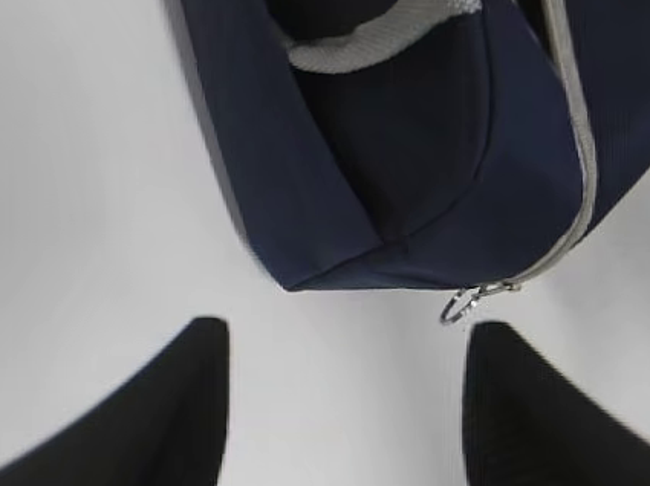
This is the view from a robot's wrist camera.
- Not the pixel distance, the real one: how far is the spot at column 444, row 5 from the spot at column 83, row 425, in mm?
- 154 millimetres.
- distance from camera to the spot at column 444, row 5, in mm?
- 201 millimetres.
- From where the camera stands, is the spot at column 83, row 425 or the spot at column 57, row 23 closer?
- The spot at column 83, row 425.
